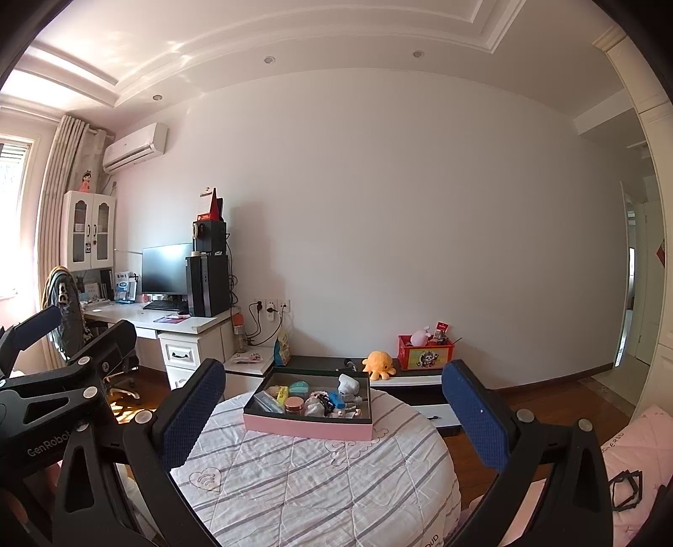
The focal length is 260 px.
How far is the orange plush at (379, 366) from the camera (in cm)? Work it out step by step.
Real span ~ 18.0 cm
Edge pixels: (368, 354), (389, 378)
Apparent span = sqrt((389 - 368)**2 + (378 - 354)**2) = 32 px
Distance = focal length * real span / apparent span = 260 * 18.0 / 32 = 146.2 cm
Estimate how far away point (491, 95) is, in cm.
138.5
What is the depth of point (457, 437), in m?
1.27
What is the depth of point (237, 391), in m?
1.39
